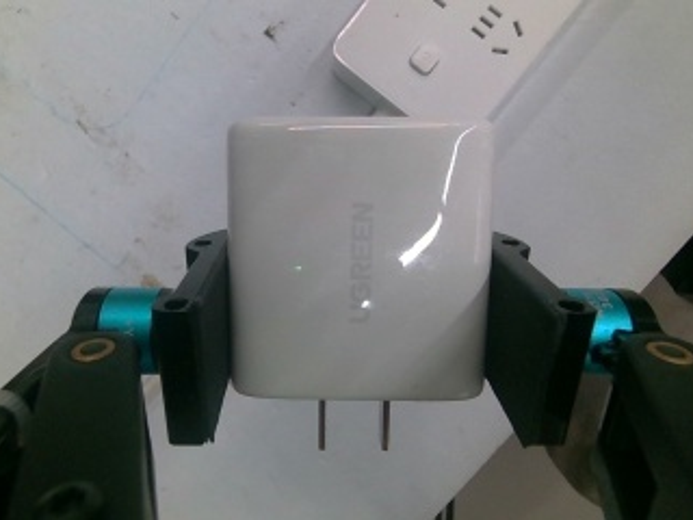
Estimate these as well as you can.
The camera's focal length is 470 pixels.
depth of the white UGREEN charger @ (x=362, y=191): 8.8 cm
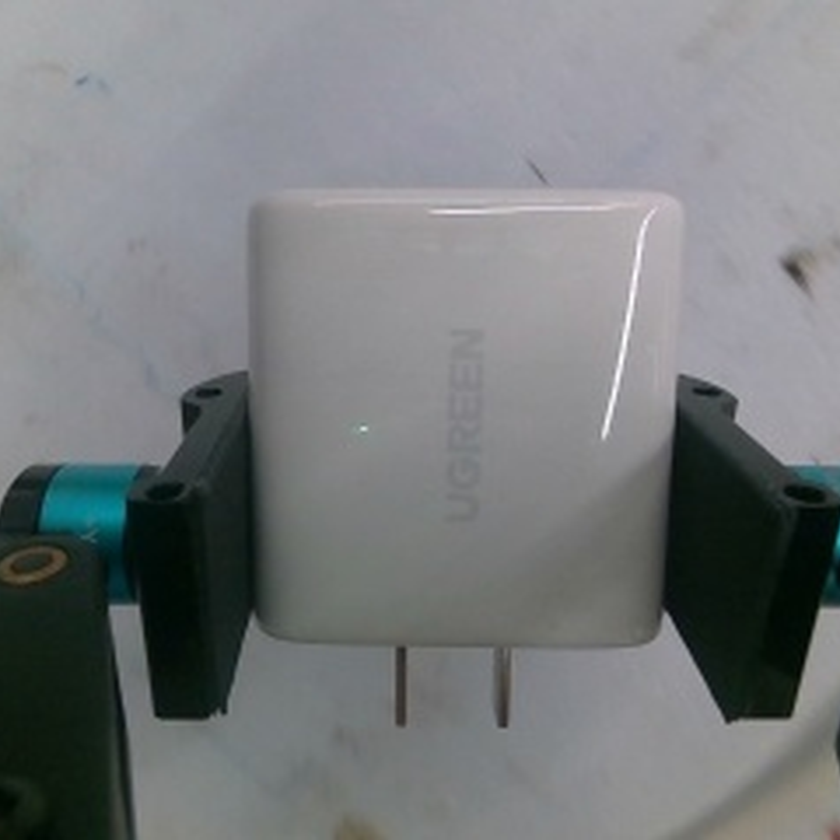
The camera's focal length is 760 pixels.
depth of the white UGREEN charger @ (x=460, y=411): 8.9 cm
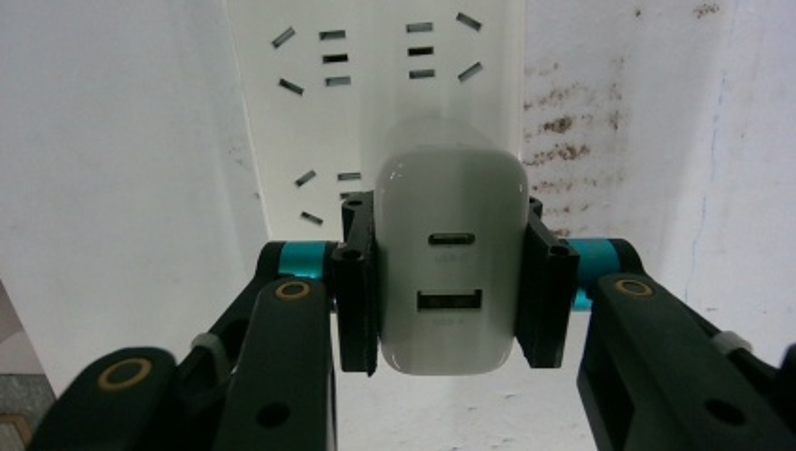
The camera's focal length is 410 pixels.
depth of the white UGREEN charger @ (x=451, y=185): 8.7 cm
